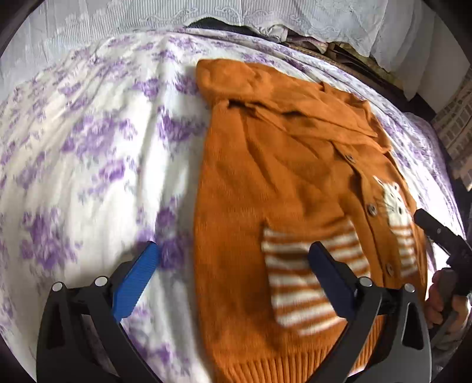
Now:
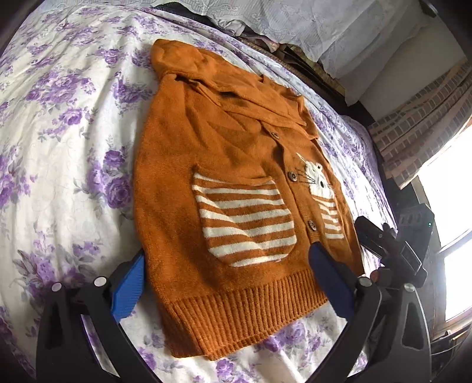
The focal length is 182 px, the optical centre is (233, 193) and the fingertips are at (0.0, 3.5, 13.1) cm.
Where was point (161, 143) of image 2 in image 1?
[223, 195]
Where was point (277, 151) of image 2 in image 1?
[354, 180]
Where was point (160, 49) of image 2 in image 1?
[205, 71]
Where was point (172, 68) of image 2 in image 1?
[223, 93]
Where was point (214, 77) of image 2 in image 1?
[273, 95]
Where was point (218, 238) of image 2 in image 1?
[287, 303]
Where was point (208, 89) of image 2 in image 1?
[269, 111]
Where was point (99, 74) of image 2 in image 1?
[139, 113]
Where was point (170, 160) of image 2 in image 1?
[234, 217]
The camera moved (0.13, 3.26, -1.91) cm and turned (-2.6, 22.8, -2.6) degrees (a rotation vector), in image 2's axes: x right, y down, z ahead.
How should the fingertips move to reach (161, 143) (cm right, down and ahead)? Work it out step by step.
In image 1: (223, 195)
Lens distortion: too large to triangulate
Depth by eye ≈ 12.9 cm
Right of the camera ≈ -5.6 cm
Down from the camera ≈ -3.9 cm
Offset = (right, down, depth) - fingertips = (-5.6, -3.9, 12.9) - (0.0, 3.5, 13.1) = (-5.6, -7.4, -0.2) cm
Between the fingers? no
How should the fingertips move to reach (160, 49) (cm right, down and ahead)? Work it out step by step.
In image 1: (205, 71)
Lens distortion: too large to triangulate
Depth by eye ≈ 18.1 cm
Right of the camera ≈ -10.3 cm
Down from the camera ≈ -20.4 cm
Offset = (right, down, depth) - fingertips = (-10.3, -20.4, 18.1) - (0.0, 3.5, 13.1) = (-10.3, -23.9, 5.0) cm
Between the fingers? no
